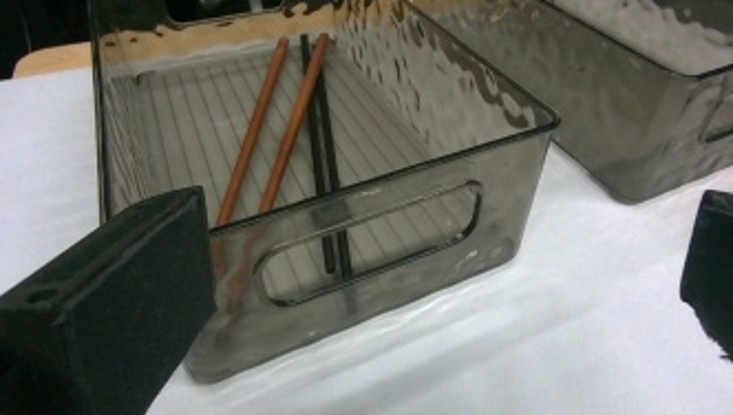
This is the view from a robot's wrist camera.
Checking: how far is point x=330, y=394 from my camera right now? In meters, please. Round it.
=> 0.18 meters
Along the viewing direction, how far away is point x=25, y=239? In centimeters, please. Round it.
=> 24 centimeters
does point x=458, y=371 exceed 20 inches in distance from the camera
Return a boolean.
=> False
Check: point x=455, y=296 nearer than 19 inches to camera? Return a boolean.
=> True
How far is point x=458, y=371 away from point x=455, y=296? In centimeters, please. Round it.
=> 3 centimeters
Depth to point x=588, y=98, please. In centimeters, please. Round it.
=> 24 centimeters
